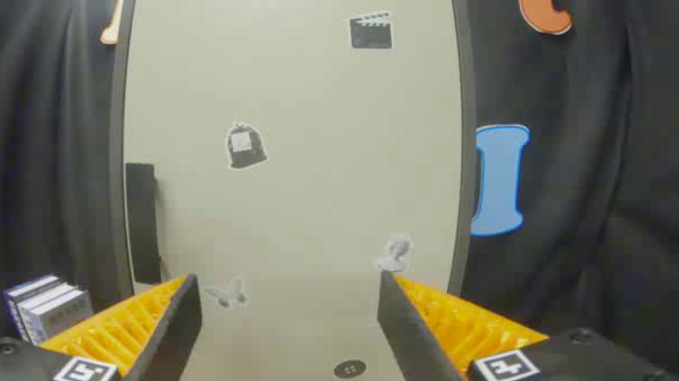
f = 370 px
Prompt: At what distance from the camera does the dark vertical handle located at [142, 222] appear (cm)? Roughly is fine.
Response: Approximately 33 centimetres.

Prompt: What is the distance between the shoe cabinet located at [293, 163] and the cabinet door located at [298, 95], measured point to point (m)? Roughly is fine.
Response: Approximately 0.08 metres.

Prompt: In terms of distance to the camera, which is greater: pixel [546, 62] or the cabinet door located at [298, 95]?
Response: Pixel [546, 62].

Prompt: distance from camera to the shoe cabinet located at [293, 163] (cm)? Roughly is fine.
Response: Approximately 36 centimetres.

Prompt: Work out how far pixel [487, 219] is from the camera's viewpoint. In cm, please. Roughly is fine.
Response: Approximately 97 centimetres.

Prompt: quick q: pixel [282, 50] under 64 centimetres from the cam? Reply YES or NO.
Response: YES.

